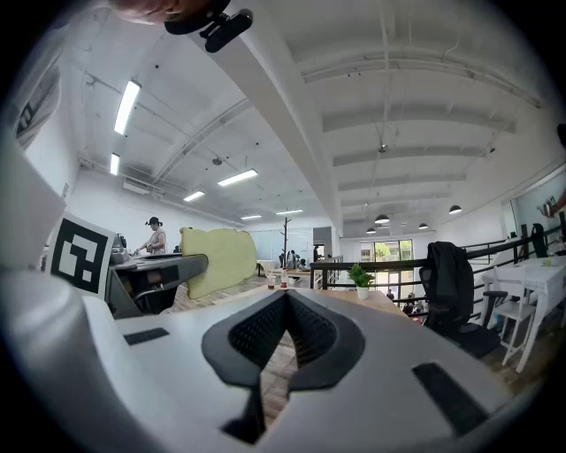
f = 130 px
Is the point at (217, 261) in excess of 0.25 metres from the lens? No.
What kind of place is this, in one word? Office
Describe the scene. A fisheye view shows a bright, open indoor space with a white ceiling, hanging lights and black railings. A gripper with dark fingers is in the foreground, with a black-and-white square marker at the left. A person wearing a dark hat is in the background, and there is a black chair and a white table on the right.
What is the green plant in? The green plant is in a white pot.
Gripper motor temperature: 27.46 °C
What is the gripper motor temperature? The gripper motor temperature is 27.46 °C.
